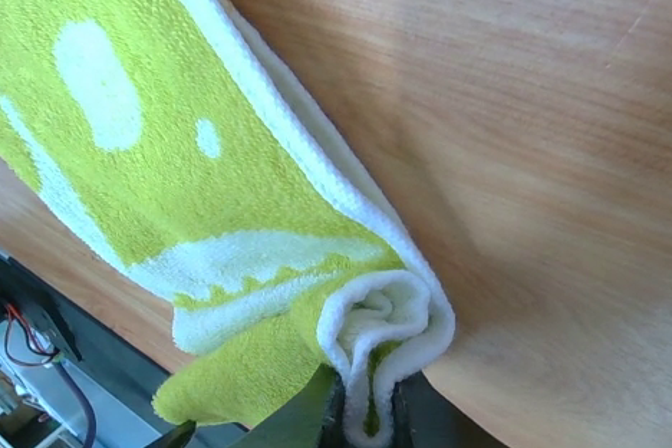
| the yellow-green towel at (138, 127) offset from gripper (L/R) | 0.060 metres to the left |
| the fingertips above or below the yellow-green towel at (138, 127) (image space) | below |
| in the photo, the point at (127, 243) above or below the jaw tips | above |
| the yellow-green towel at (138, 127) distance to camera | 0.141 metres |
